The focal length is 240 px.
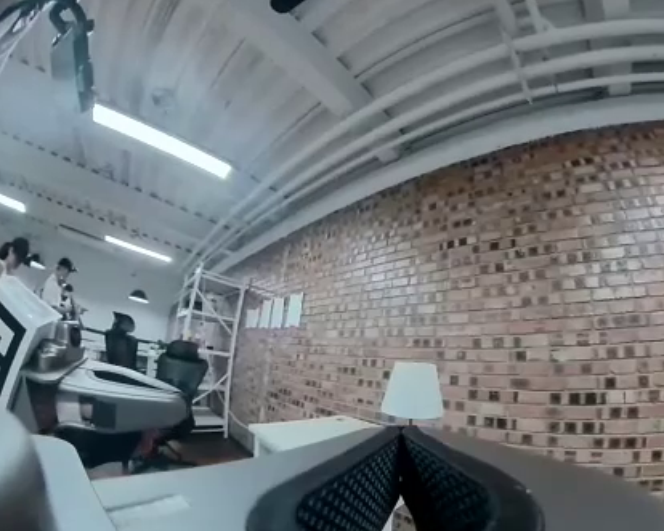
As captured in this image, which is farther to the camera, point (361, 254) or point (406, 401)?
point (361, 254)

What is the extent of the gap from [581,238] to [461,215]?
0.65 metres

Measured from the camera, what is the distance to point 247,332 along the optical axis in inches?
109.52

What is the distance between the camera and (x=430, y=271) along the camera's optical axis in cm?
126.1

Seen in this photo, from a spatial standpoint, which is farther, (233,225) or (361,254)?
(233,225)

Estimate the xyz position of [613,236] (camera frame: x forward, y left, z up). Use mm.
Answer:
(600, -1161, 193)

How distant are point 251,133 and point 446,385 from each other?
8.860 ft

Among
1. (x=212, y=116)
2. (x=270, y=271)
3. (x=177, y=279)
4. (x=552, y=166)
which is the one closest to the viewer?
(x=552, y=166)

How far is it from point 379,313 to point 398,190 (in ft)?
3.01

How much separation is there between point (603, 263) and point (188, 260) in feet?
18.39

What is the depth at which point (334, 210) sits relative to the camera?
7.318 feet

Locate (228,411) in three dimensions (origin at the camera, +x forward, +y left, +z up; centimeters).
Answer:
(265.7, 135.5, -169.3)

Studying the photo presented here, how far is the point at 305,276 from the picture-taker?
7.263 feet

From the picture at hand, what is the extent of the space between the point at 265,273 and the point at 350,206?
1.36 metres

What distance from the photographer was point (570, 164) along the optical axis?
2.767 feet

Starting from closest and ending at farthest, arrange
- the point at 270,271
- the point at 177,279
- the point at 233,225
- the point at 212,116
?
1. the point at 212,116
2. the point at 270,271
3. the point at 233,225
4. the point at 177,279

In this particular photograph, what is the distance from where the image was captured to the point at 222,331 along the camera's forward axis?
332.5 centimetres

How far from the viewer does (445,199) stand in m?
1.37

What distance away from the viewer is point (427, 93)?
4.980 feet

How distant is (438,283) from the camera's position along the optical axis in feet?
3.94

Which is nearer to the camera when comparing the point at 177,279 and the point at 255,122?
the point at 255,122

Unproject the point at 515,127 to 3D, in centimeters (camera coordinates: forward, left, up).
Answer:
(116.5, -106.7, 93.3)

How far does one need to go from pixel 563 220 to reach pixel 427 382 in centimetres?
99.0
